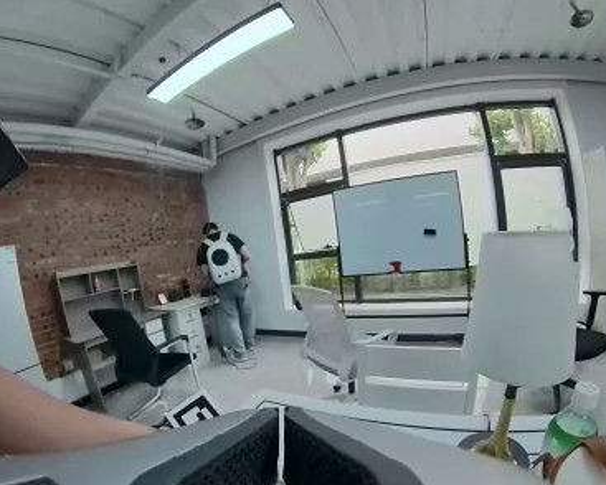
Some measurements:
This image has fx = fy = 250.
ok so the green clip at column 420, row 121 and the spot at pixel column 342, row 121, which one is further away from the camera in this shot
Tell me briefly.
I don't see a green clip.

Find the distance between the spot at pixel column 438, row 287 and the spot at pixel column 380, row 319. Answer in a sentence.
Measured in 3D, the distance from the spot at pixel column 438, row 287 to the spot at pixel column 380, row 319 is 2.5 ft.

How far does the spot at pixel column 271, row 281 lie from the point of view of this shot? Answer in a sentence.
The spot at pixel column 271, row 281 lies at roughly 10.5 ft from the camera.

